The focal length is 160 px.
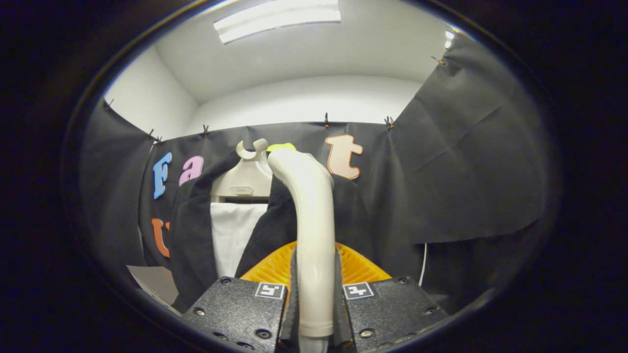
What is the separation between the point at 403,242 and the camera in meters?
0.591

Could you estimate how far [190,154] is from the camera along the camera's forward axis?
28.81 inches

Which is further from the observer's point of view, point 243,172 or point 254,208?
point 243,172

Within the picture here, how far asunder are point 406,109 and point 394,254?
2.683 ft

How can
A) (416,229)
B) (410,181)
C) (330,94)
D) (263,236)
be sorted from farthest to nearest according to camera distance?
(330,94) > (410,181) > (416,229) > (263,236)

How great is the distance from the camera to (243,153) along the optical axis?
286 millimetres

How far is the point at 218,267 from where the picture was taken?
169 mm

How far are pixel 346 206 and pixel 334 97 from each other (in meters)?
1.101

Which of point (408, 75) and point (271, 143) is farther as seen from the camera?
point (408, 75)

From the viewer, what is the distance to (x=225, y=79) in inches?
43.09

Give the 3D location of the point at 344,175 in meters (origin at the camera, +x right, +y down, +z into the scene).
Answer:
(0.124, -0.020, 0.740)

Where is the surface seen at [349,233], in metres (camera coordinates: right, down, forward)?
(0.042, 0.086, 0.201)

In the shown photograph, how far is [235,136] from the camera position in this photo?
81.2cm

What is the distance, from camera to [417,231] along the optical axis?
551 mm

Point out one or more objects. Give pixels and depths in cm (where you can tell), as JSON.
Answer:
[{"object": "garment steamer", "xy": [314, 230]}, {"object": "dark jacket", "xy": [196, 235], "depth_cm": 17.8}, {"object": "thin white cord", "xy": [424, 263]}, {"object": "cream hanger", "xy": [243, 179]}]

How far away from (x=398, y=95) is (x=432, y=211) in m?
1.157

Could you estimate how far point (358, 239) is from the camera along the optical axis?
19.8 centimetres

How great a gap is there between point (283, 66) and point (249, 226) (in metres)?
1.583
